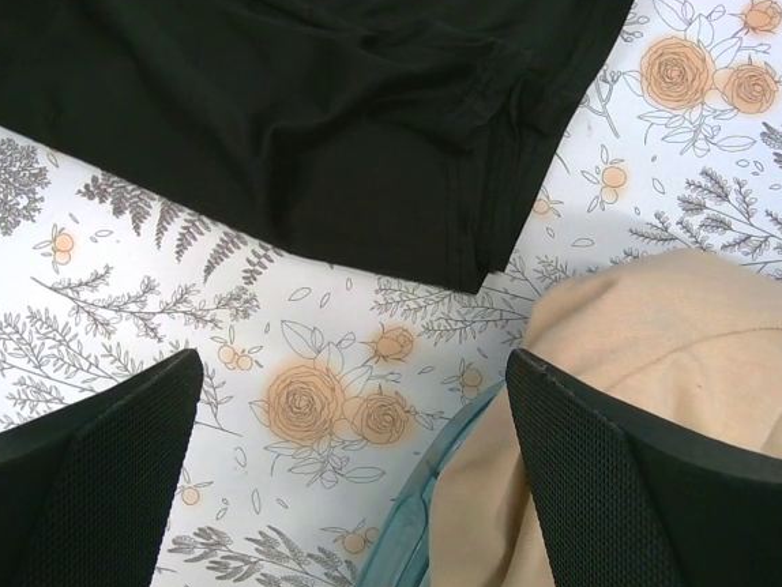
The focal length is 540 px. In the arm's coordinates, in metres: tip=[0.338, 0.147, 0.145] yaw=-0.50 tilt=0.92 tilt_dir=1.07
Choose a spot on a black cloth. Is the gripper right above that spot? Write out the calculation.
Black cloth: at (364, 113)
Spot straight below the gripper: (357, 343)
Offset right in the image: about 0.003 m
Offset up in the image: about 0.119 m
Image right, in the arm's axes = (cos(yaw), sin(yaw)) = (cos(-0.50), sin(-0.50)) = (0.878, -0.479)
Image up, in the arm's axes = (-sin(yaw), cos(yaw)) = (0.479, 0.878)
Move = offset right * image right + offset up * image up = 0.003 * (0.878, -0.479) + 0.119 * (0.479, 0.878) = (0.060, 0.103) m
Target = tip + move = (0.338, 0.147) + (0.060, 0.103) = (0.398, 0.250) m
Length of the move = sqrt(0.060^2 + 0.103^2) = 0.119 m
Lined up (within 0.02 m)? 0.119 >= 0.02, so no
